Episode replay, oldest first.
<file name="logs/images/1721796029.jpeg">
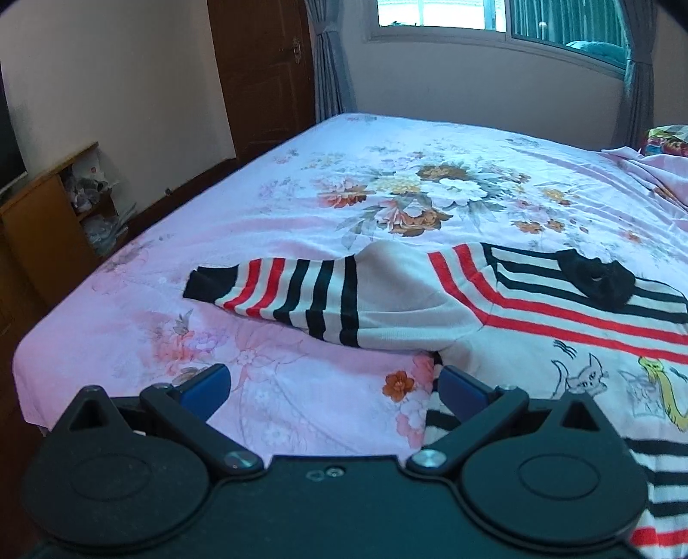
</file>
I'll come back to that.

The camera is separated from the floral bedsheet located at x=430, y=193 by 23.2 inches.
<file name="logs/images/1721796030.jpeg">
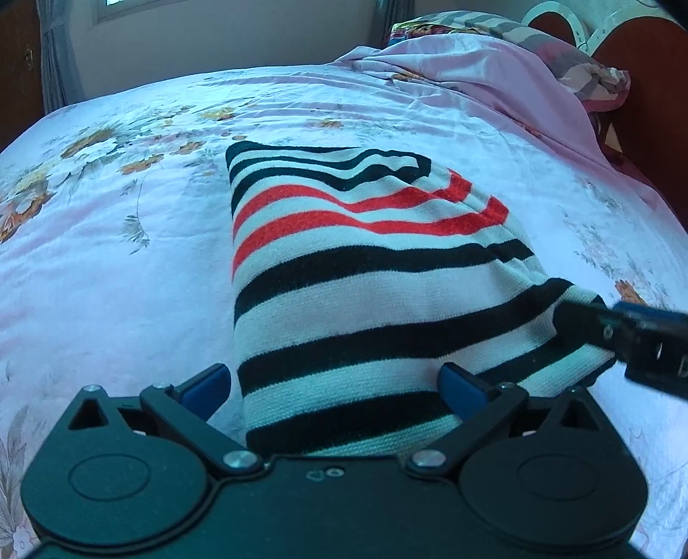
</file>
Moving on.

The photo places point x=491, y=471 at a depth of 2.0 inches.
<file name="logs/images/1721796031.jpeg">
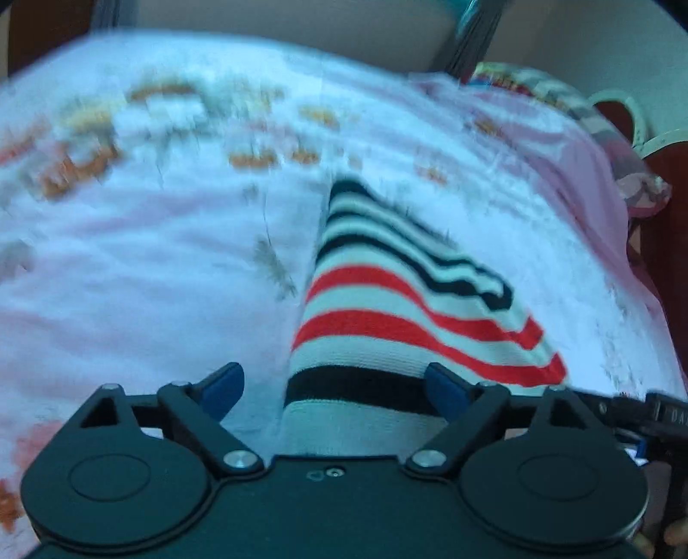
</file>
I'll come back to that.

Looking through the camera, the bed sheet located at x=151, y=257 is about 8.4 inches away.
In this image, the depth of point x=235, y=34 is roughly 46.6 inches.
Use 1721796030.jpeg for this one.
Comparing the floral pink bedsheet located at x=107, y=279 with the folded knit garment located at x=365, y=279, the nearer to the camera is the folded knit garment.
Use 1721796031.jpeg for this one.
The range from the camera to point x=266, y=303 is 8.9 inches.
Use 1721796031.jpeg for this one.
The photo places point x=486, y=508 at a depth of 1.7 inches.
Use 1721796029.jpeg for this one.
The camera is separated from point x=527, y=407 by 3.1 inches.
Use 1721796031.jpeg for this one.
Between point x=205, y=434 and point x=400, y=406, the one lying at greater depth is point x=400, y=406.
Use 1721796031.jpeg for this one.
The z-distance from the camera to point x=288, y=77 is 22.2 inches.
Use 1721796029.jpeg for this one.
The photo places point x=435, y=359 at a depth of 12.2 inches.
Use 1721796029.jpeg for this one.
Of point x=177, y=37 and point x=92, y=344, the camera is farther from point x=177, y=37.
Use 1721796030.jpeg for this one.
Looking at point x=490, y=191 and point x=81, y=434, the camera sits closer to point x=81, y=434.
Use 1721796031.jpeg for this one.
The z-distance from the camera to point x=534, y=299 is 13.6 inches.
